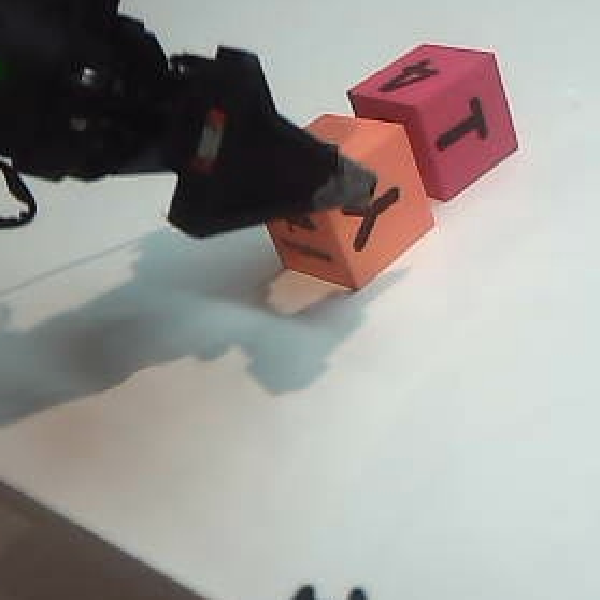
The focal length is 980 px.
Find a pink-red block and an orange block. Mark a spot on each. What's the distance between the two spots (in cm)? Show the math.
Pink-red block: pixel (444, 91), depth ≈ 42.3 cm
Orange block: pixel (343, 246), depth ≈ 38.6 cm
Difference in the image plane ≈ 7.9 cm
Depth difference = 42.3 - 38.6 = 3.7 cm
Straight-line distance = √(difference in the image plane² + depth difference²) = √(7.9² + 3.7²) = 8.7 cm
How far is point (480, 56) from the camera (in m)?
0.44
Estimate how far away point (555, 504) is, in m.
0.28
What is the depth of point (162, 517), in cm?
31.9
